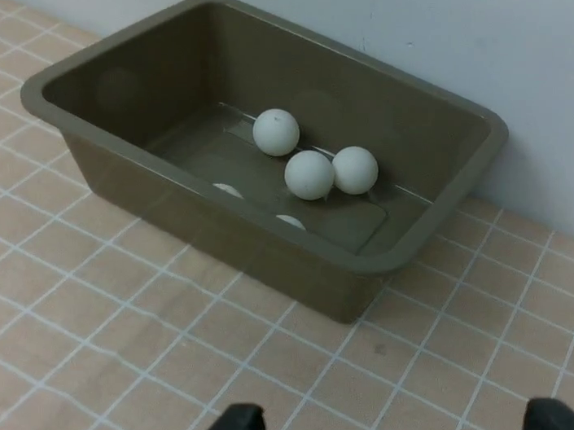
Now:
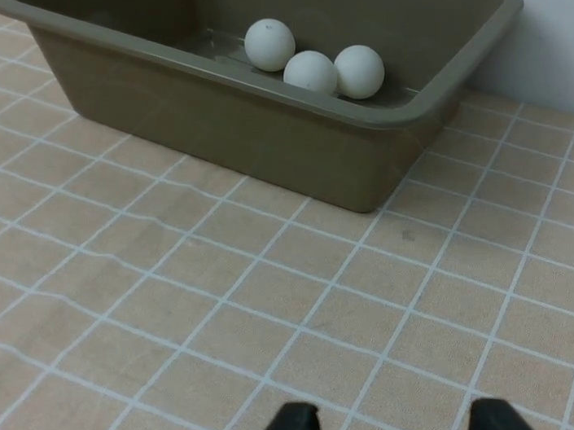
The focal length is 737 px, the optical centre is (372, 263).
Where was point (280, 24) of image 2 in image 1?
[288, 115]
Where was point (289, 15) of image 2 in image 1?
[295, 102]
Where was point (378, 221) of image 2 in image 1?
[355, 331]
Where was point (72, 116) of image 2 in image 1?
[86, 193]
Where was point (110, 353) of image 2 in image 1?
out of view
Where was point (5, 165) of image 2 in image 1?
[23, 244]
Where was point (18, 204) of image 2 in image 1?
[32, 289]
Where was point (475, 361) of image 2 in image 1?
out of view
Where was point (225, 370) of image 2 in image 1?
out of view
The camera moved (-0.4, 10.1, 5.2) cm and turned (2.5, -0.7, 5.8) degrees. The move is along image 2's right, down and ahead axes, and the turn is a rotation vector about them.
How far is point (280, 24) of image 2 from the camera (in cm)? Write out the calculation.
Match in image 1: (288, 115)
Lens distortion: small
Without the rotation = (288, 115) rotated by (-2.5, 0.7, -5.8) degrees = (285, 157)
Shift in y = 157 - 24 = 133 px
Pixels from centre = 157 - 263 = -106 px
Depth = (focal length · move down - pixels from centre · move ahead) / shift = (737 · 10.1 - (-106) · 5.2) / 133 = (7443.7 - (-551.2)) / 133 = 7994.9 / 133 = 60.1 cm
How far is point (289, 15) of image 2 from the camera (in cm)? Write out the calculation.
Match in image 1: (295, 102)
Lens distortion: small
Without the rotation = (295, 102) rotated by (-2.5, 0.7, -5.8) degrees = (291, 144)
Shift in y = 144 - 15 = 129 px
Pixels from centre = 144 - 263 = -119 px
Depth = (focal length · move down - pixels from centre · move ahead) / shift = (737 · 10.1 - (-119) · 5.2) / 129 = (7443.7 - (-618.8)) / 129 = 8062.5 / 129 = 62.5 cm
